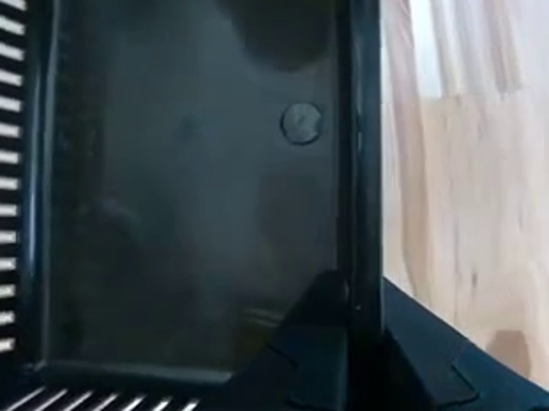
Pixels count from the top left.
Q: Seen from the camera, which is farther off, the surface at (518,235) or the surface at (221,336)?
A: The surface at (518,235).
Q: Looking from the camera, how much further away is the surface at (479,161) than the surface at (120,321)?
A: About 3.1 centimetres.
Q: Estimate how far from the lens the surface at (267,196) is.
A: About 17.2 centimetres.
